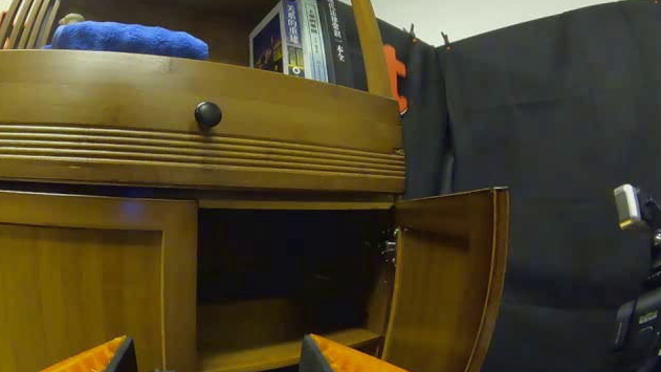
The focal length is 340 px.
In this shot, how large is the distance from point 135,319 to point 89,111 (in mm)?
228

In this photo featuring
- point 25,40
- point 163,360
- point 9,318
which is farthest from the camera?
point 25,40

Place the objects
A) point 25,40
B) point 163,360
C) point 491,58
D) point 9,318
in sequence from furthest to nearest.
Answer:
point 491,58 > point 25,40 > point 163,360 > point 9,318

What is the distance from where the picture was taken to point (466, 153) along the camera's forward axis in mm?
1024

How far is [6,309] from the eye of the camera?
0.576ft

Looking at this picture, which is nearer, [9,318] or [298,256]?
[9,318]

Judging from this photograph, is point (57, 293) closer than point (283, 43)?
Yes

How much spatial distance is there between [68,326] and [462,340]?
41.1cm

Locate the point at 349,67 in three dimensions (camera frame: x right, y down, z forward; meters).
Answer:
(0.041, -0.215, 0.519)

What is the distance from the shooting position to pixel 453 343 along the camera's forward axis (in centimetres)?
33.4

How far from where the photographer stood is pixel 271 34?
1.842 feet

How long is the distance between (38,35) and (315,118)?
587mm

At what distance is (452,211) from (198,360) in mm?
339

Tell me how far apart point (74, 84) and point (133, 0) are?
538 mm

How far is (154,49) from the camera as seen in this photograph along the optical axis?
29.1cm

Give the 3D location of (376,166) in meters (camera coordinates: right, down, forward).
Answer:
(0.056, -0.026, 0.397)

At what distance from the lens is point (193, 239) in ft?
0.943

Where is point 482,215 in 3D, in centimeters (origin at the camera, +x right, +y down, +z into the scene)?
(16.2, 3.3, 32.5)

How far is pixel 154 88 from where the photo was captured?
264 mm

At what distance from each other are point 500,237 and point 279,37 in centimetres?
48.9

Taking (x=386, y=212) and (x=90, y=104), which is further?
(x=386, y=212)

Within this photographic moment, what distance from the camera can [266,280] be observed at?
65.0 centimetres

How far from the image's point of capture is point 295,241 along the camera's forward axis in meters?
0.642
